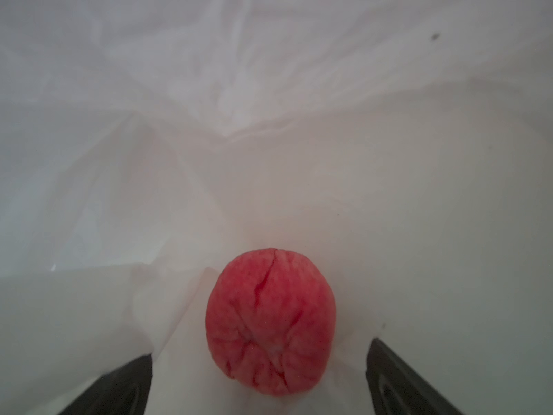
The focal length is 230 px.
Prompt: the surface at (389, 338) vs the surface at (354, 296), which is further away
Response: The surface at (354, 296)

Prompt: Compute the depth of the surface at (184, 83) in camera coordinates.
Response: 23.6 centimetres

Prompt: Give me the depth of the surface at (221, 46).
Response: 22.8 centimetres

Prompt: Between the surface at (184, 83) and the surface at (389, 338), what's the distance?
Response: 26.6 centimetres

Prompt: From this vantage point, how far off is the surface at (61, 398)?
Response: 15.9 centimetres

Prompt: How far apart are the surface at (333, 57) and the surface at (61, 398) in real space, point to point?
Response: 34.0 centimetres

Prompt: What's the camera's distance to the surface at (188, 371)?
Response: 14.7 centimetres

